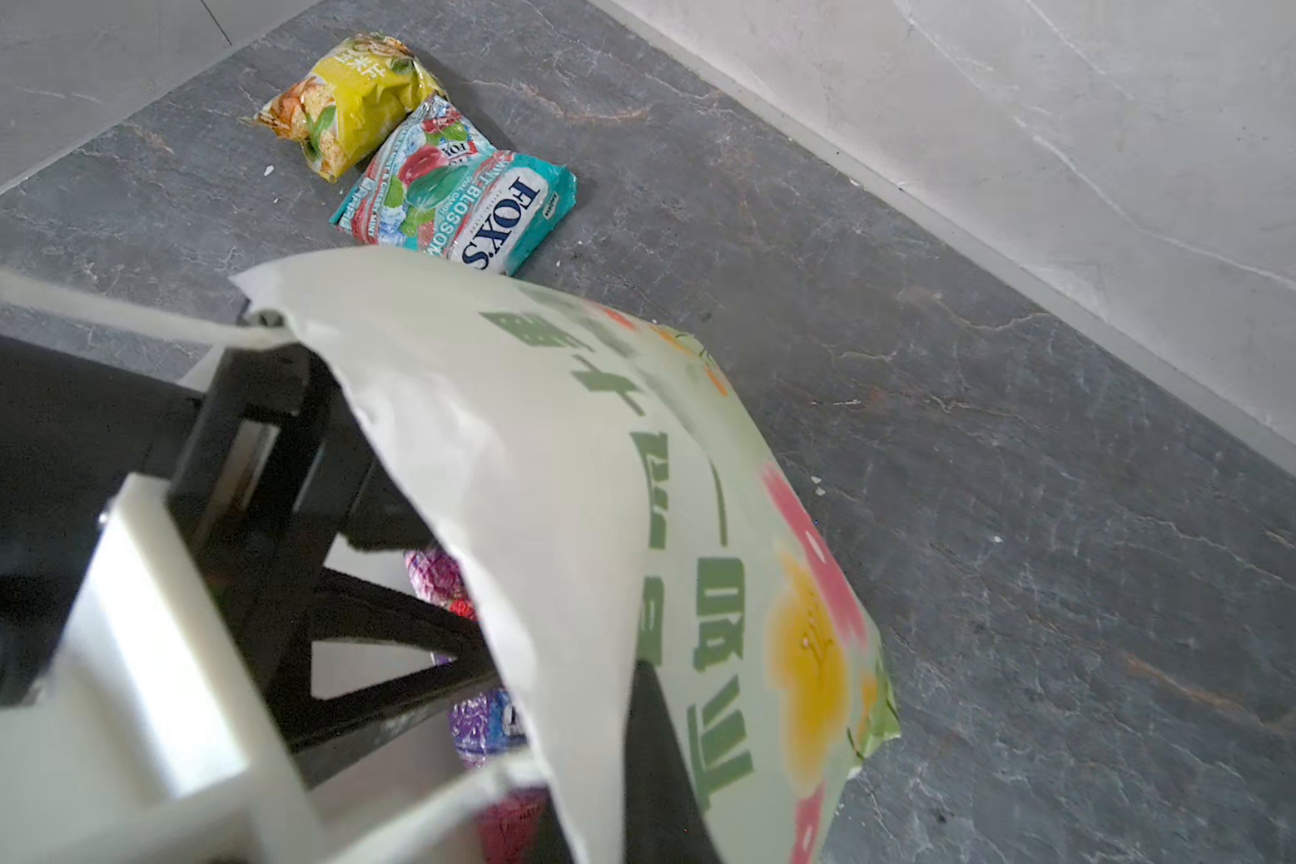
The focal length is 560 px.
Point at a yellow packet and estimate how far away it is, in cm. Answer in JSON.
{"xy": [349, 98], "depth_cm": 42.3}
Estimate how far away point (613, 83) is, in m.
0.49
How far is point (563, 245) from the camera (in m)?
0.43
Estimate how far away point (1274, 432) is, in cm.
35.7
